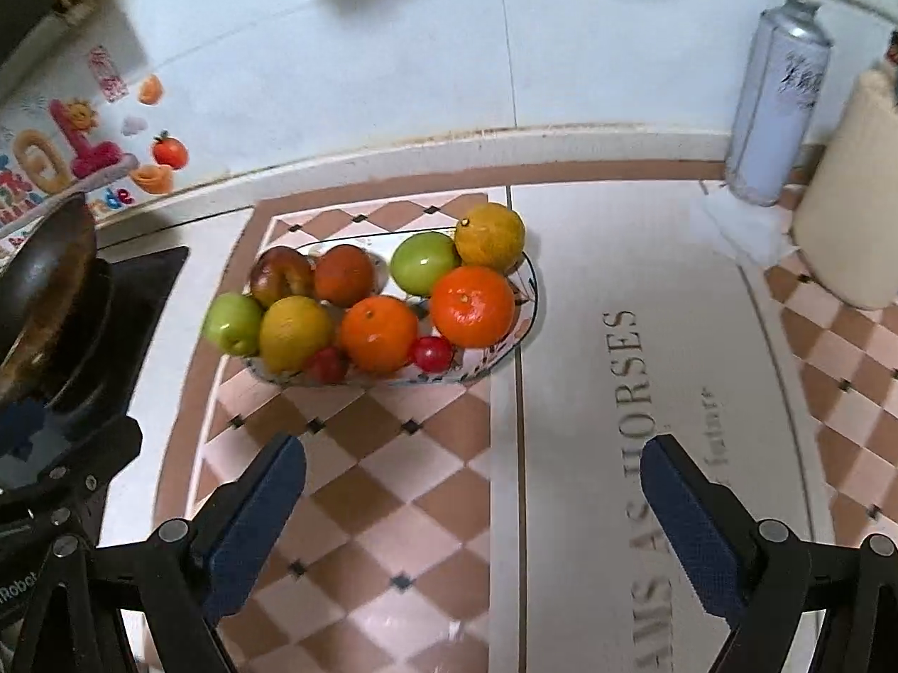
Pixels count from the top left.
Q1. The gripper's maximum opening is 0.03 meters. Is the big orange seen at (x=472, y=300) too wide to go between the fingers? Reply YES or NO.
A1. YES

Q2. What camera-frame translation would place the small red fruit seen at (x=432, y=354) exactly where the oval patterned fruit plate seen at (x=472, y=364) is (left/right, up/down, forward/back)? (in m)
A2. right by 0.029 meters, down by 0.008 meters, forward by 0.011 meters

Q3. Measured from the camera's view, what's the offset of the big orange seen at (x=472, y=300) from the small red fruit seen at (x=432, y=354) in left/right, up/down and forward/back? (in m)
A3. right by 0.029 meters, up by 0.040 meters, back by 0.005 meters

